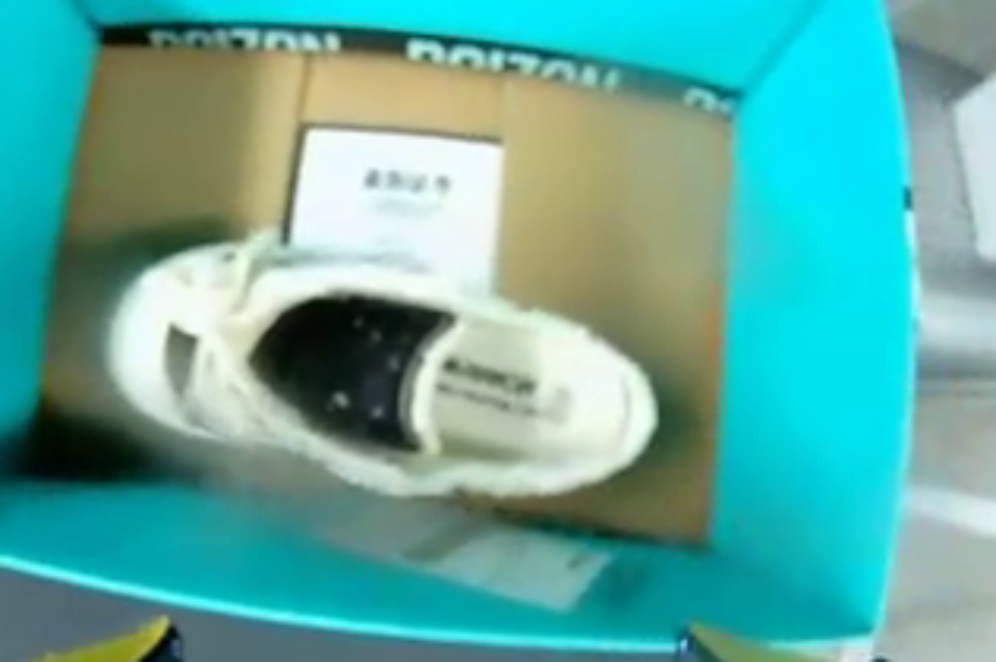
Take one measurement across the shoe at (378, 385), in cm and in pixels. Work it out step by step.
Actual span ≈ 8.2 cm
Edges: (350, 480), (414, 272)
Span in pixels = √((414 - 350)² + (480 - 272)²) = 218 px
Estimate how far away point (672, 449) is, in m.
0.341
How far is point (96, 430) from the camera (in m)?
0.337
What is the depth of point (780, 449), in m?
0.281
